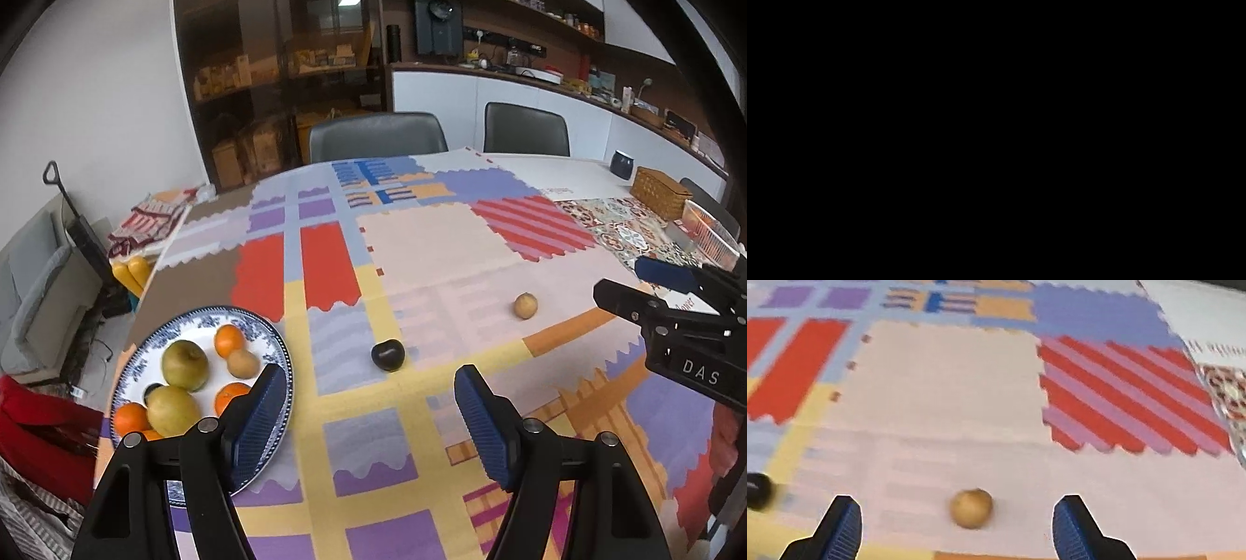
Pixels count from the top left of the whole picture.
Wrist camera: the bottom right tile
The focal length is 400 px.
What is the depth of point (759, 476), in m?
0.251
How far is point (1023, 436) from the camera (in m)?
0.320
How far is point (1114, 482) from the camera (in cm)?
28.3
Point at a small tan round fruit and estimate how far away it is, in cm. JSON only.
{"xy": [972, 508], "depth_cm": 24.1}
